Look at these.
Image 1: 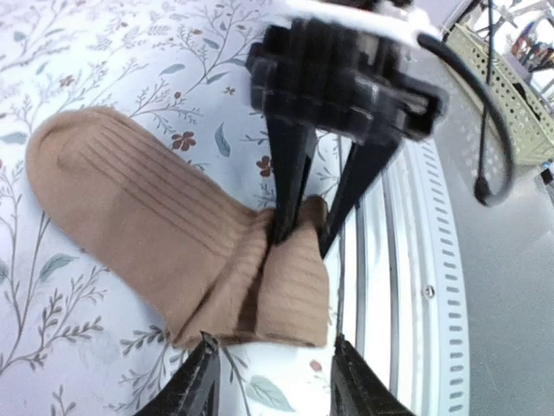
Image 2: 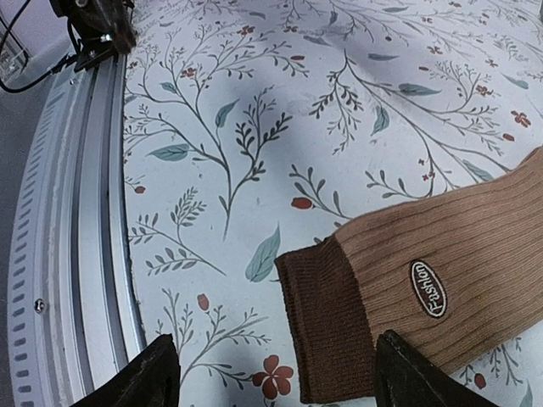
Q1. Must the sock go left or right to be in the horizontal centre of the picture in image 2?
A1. Left

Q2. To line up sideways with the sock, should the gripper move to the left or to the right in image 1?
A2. Left

